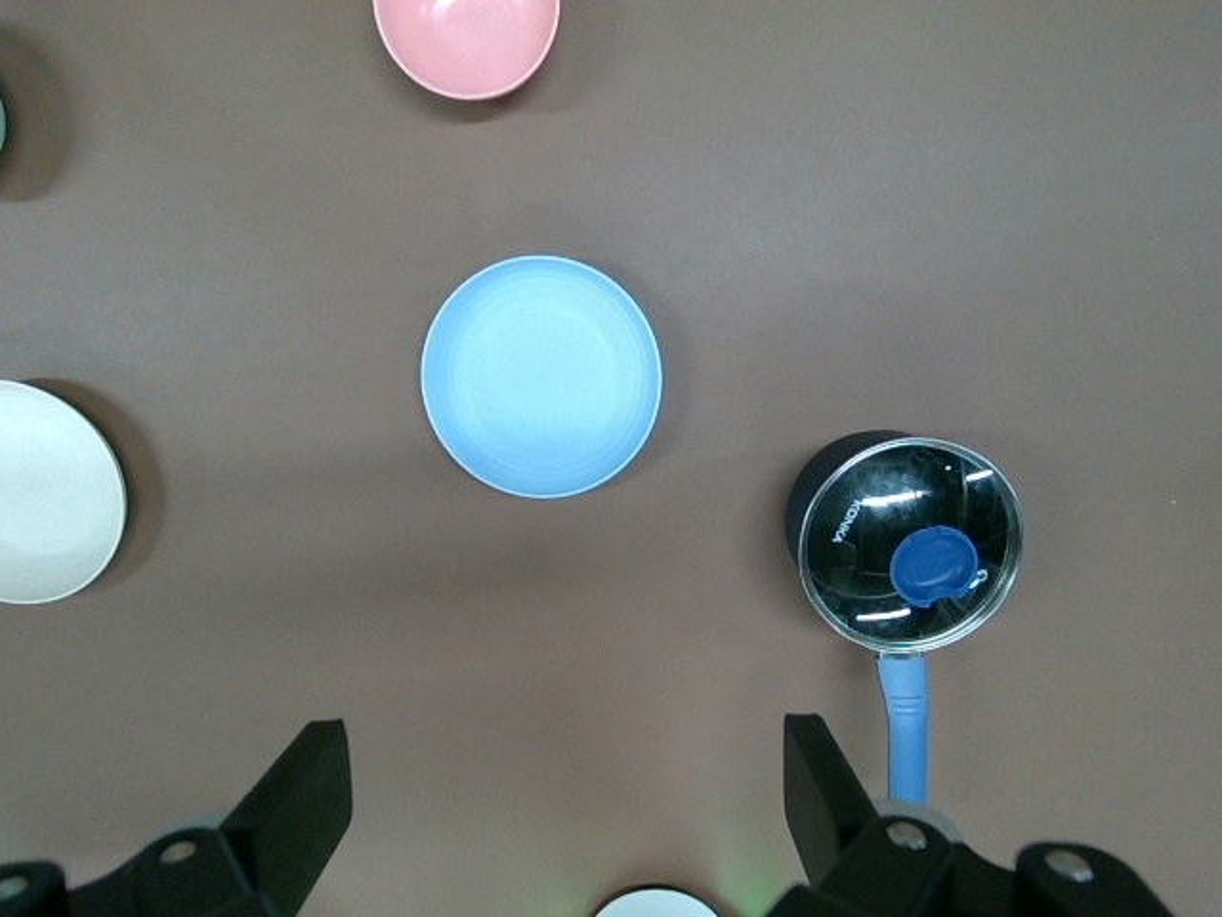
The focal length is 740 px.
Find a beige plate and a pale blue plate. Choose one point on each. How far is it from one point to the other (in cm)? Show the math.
Beige plate: pixel (48, 491), depth ≈ 62.9 cm
Pale blue plate: pixel (539, 375), depth ≈ 62.5 cm
Gap in the image plane ≈ 43.5 cm
Depth gap = 62.9 - 62.5 = 0.4 cm
Straight-line distance = √(gap in the image plane² + depth gap²) = √(43.5² + 0.4²) = 43.5 cm
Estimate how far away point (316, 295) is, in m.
0.620
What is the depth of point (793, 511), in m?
0.604
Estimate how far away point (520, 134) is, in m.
0.593
